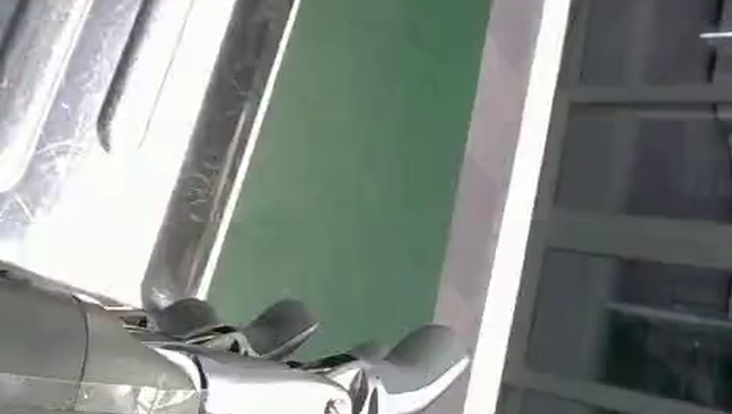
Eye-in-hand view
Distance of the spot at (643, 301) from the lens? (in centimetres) Around 265.5 centimetres.
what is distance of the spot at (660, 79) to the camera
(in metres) Its depth is about 2.794 metres.
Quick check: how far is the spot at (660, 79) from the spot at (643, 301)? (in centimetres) About 87.2 centimetres, straight-line.
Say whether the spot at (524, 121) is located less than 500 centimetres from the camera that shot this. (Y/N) Y
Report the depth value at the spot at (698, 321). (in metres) Roughly 2.578 metres from the viewpoint.
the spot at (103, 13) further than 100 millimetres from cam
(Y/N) Y
